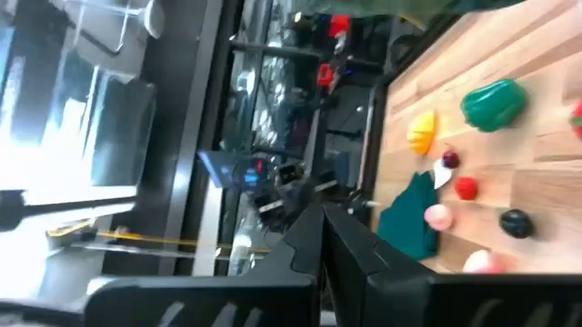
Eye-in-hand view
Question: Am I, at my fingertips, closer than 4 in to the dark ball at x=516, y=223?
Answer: no

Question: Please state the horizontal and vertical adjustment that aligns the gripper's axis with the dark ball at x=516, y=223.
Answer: 7.1 in to the right, 3.3 in down

